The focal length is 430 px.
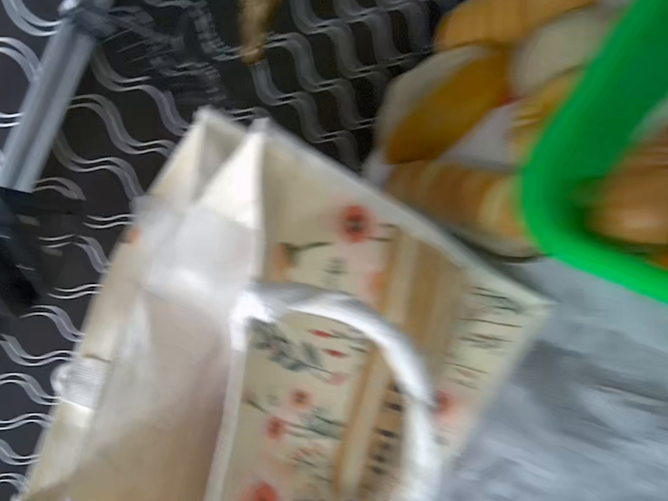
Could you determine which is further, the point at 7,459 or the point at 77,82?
the point at 7,459

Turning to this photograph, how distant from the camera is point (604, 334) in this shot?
38.9 cm

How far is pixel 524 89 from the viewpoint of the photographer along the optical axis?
475 mm

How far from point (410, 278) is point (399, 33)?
0.379 metres

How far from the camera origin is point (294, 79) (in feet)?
1.689

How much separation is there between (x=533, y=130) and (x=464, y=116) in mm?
96

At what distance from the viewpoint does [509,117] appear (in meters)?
0.507

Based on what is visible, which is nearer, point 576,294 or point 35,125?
point 35,125

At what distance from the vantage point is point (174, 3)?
0.404 meters

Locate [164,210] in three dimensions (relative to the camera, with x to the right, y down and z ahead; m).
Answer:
(-0.135, -0.031, 0.321)

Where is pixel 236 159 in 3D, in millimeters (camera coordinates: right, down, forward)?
(-64, -55, 272)

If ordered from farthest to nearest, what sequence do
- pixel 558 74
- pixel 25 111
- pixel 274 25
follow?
pixel 274 25 > pixel 558 74 > pixel 25 111

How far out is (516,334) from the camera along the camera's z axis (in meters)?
0.421

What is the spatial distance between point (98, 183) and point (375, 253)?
28.8 cm

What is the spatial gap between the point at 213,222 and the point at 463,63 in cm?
33.2

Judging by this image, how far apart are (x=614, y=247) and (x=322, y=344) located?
0.209m

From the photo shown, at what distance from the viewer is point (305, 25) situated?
1.659ft

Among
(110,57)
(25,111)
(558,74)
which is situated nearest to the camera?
(25,111)

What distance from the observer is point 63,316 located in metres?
0.406

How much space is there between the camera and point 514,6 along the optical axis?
20.14 inches

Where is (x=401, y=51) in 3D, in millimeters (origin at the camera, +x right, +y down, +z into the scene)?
(72, -231, 600)

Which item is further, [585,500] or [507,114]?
[507,114]

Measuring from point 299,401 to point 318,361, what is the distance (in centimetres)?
2.5
